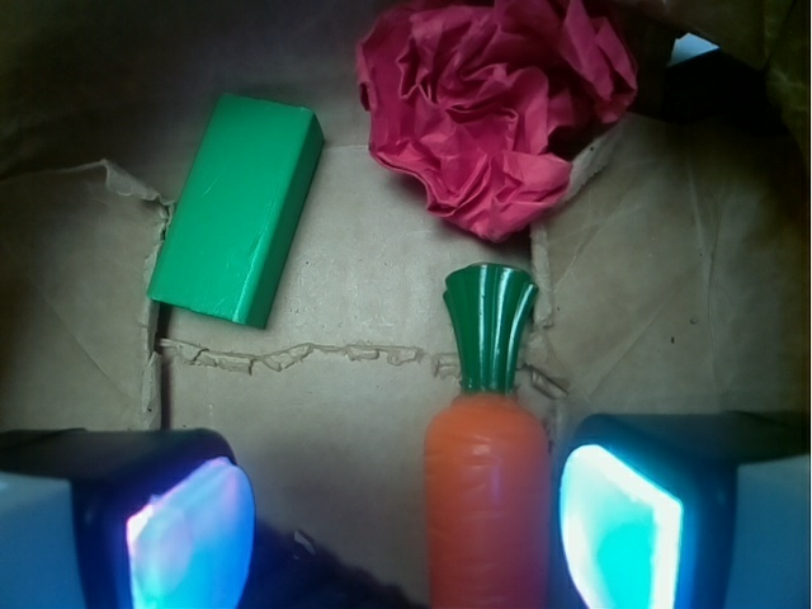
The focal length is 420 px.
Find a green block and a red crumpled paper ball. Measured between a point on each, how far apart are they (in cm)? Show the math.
Green block: at (239, 209), depth ≈ 10.8 cm
Red crumpled paper ball: at (500, 103), depth ≈ 9.2 cm
Gap across the image ≈ 6.7 cm
Depth gap = 10.8 - 9.2 = 1.6 cm
Total distance = √(gap across the image² + depth gap²) = √(6.7² + 1.6²) = 6.9 cm
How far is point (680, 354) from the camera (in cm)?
10.8
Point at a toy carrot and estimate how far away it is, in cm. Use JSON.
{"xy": [485, 490], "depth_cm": 8.5}
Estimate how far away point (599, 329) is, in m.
0.110
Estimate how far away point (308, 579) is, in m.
0.104
